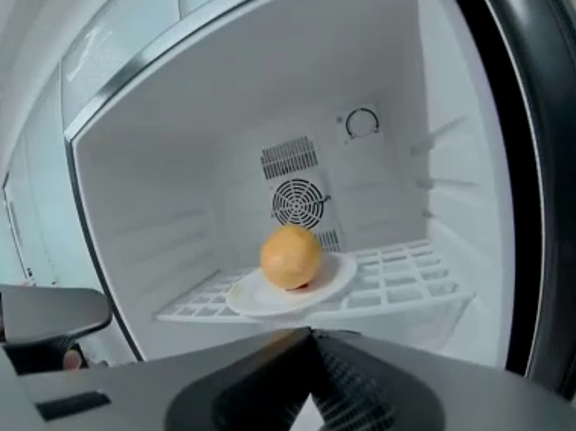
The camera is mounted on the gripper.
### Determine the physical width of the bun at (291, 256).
6.4 centimeters

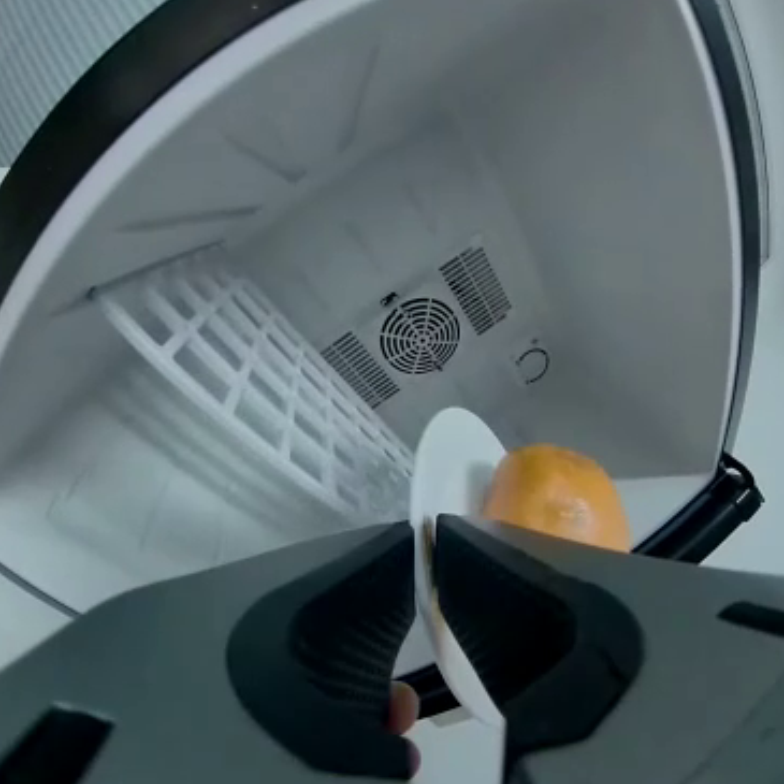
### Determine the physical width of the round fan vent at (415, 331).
7.5 centimeters

